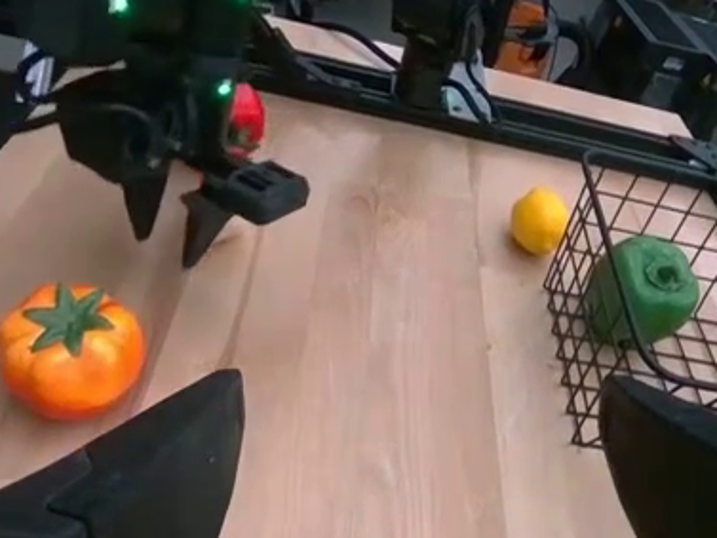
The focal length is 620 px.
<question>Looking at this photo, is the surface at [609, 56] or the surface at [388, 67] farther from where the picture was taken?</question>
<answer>the surface at [609, 56]</answer>
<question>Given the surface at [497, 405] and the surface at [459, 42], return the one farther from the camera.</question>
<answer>the surface at [459, 42]</answer>
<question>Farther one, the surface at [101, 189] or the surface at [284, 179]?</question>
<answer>the surface at [101, 189]</answer>
